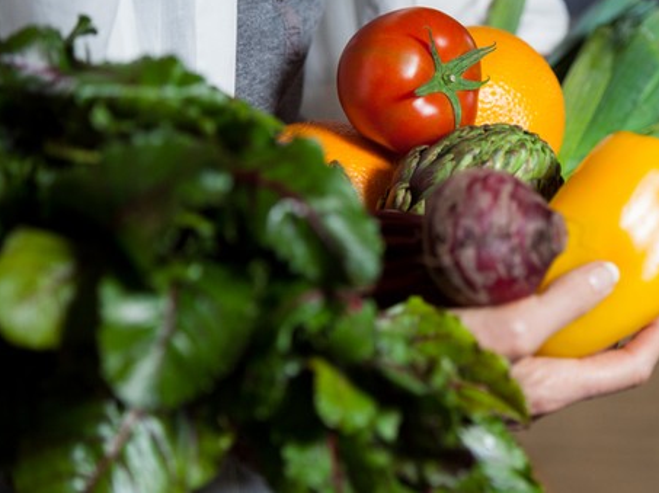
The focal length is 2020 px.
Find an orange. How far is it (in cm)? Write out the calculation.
Pixel: (518, 86)
Opposite edges: (479, 26), (559, 149)
Apparent span = √((559 − 479)² + (149 − 26)²) = 147 px
Actual span ≈ 7.8 cm
Depth = focal length × actual span / apparent span = 2020 × 7.8 / 147 = 107.2 cm
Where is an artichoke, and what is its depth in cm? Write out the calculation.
Pixel: (470, 156)
Opposite edges: (392, 178), (553, 150)
Apparent span = √((553 − 392)² + (178 − 150)²) = 163 px
Actual span ≈ 7.9 cm
Depth = focal length × actual span / apparent span = 2020 × 7.9 / 163 = 97.9 cm
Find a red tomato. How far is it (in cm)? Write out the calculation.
Pixel: (409, 77)
Opposite edges: (348, 118), (472, 38)
Apparent span = √((472 − 348)² + (118 − 38)²) = 148 px
Actual span ≈ 7.5 cm
Depth = focal length × actual span / apparent span = 2020 × 7.5 / 148 = 102.4 cm
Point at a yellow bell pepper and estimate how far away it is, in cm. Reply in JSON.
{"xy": [636, 234], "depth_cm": 96.1}
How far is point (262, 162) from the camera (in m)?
0.80
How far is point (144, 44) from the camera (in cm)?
101.7
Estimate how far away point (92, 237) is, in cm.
80.2
